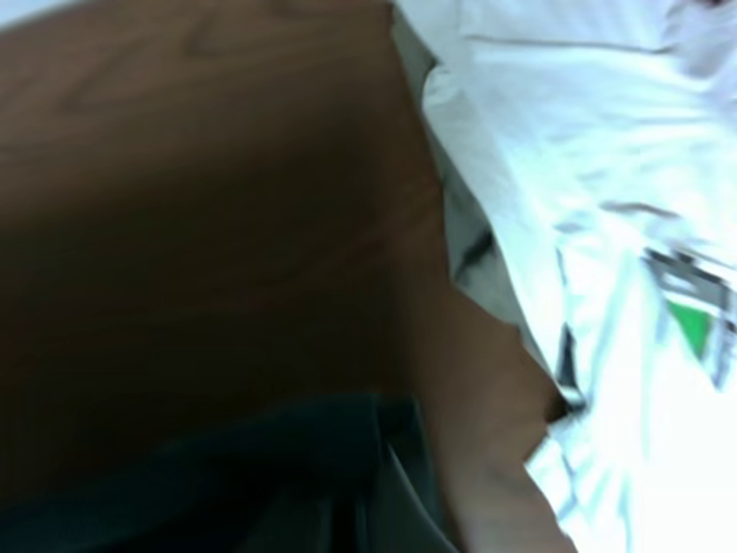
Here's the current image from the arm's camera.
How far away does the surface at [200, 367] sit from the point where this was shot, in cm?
43.6 cm

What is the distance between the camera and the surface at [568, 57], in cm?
38.7 cm

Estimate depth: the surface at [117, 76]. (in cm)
46.8 cm

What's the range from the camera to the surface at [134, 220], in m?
0.453 m

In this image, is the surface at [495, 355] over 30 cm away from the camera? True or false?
True

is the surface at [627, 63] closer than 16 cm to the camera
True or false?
False

